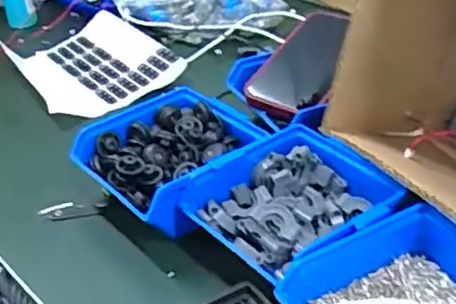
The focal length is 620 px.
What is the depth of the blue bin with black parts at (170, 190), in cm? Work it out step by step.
Opposite edges: (78, 133), (194, 226)
Physical size ≈ 12.9 cm
Size in pixels = sqrt((194 - 78)^2 + (226 - 133)^2) = 149 px
Depth = focal length * physical size / size in pixels = 620 * 12.9 / 149 = 53.7 cm
